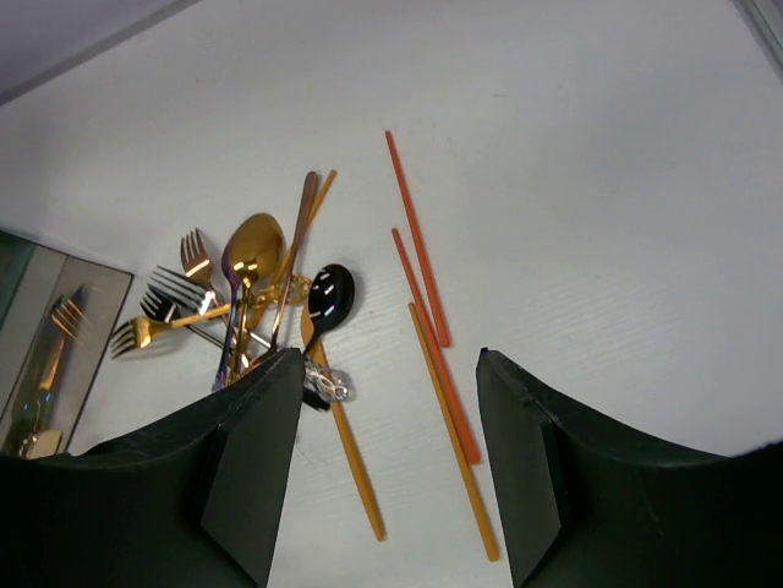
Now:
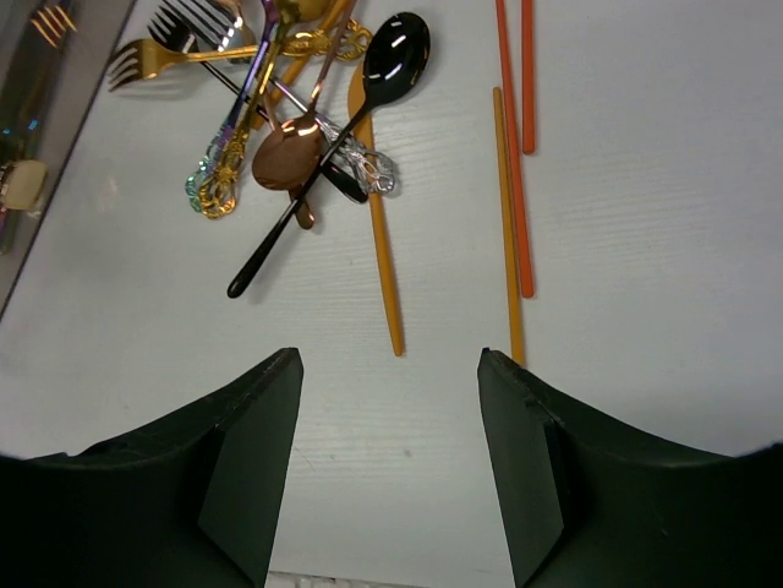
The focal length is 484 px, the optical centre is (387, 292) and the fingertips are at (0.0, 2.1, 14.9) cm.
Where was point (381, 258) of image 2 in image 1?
[349, 455]
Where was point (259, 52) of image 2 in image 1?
[228, 310]
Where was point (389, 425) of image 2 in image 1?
out of view
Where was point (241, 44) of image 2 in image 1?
[213, 306]
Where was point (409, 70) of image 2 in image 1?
[341, 306]
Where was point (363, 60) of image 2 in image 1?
[308, 301]
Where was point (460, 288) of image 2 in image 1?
[419, 467]
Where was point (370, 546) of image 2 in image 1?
out of view
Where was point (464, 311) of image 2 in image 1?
[427, 487]
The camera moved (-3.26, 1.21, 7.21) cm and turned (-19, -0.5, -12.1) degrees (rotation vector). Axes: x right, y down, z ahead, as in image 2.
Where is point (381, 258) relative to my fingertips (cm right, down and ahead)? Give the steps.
In image 1: (349, 455)
Lens distortion: small
Corrected for the turn = (349, 455) rotated by (19, 0.5, 12.1) degrees = (340, 279)
Disparity in x = 340 − 381 = -41 px
Pixels from centre = 340 − 387 = -47 px
Depth = (focal length × move right − pixels from centre × move ahead) / disparity = (484 × (-3.26) − (-47) × 7.21) / (-41) = (-1577.84 − (-338.87)) / (-41) = -1238.97 / (-41) = 30.2 cm
Right of the camera = (x − centre x) × depth / focal length = (381 − 387) × 30.2 / 484 = -0.4 cm
Down from the camera = (y − centre y) × depth / focal length = (258 − 292) × 30.2 / 484 = -2.1 cm
Offset = (right, down, depth) − fingertips = (-0.4, -2.1, 30.2) − (0.0, 2.1, 14.9) = (-0.4, -4.2, 15.3) cm
Between the fingers? no
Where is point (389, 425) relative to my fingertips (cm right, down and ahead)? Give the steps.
In image 1: out of view, so can't triangulate
Depth ≈ 31.6 cm
Right of the camera = (x − centre x) × depth / focal length = (389 − 387) × 31.6 / 484 = 0.1 cm
Down from the camera = (y − centre y) × depth / focal length = (425 − 292) × 31.6 / 484 = 8.7 cm
Offset = (right, down, depth) − fingertips = (0.1, 8.7, 31.6) − (0.0, 2.1, 14.9) = (0.1, 6.6, 16.7) cm
Between the fingers? no
